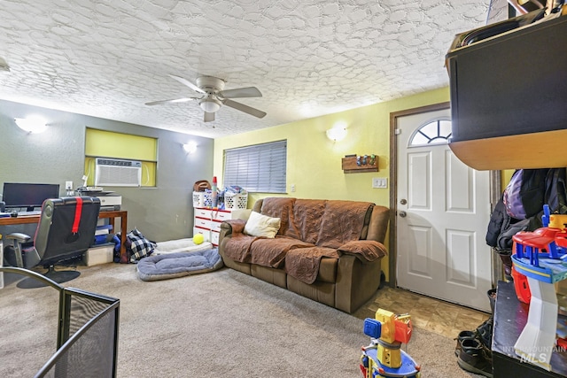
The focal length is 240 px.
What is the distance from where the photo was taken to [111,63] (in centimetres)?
223

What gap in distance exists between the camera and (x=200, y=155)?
523 cm

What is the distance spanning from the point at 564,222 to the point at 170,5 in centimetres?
213

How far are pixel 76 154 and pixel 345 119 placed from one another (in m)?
4.08

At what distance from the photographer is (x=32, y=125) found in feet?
10.7

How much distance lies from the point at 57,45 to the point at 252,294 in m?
2.79

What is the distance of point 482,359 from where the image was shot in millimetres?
1490

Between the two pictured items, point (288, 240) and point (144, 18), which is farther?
point (288, 240)

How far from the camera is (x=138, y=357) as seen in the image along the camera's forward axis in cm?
155

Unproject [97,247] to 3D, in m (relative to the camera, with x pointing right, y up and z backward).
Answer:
(-2.63, -0.83, -3.39)

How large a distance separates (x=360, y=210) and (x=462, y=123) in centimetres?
238

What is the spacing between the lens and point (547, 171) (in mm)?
1304

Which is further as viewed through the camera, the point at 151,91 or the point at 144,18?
the point at 151,91

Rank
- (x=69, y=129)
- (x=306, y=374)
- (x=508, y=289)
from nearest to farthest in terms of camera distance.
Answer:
(x=508, y=289) < (x=306, y=374) < (x=69, y=129)

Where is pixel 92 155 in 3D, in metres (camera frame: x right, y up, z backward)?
(-3.10, 0.55, -3.91)

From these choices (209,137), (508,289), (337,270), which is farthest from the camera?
(209,137)

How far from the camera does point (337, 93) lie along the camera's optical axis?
279cm

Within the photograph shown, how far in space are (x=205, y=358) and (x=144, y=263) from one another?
6.82ft

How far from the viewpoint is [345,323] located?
200 cm

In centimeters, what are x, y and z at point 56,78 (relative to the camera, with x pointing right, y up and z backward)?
(-242, 118, -256)

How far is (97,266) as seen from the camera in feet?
10.7

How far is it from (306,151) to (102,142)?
340cm

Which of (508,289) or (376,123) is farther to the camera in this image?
(376,123)
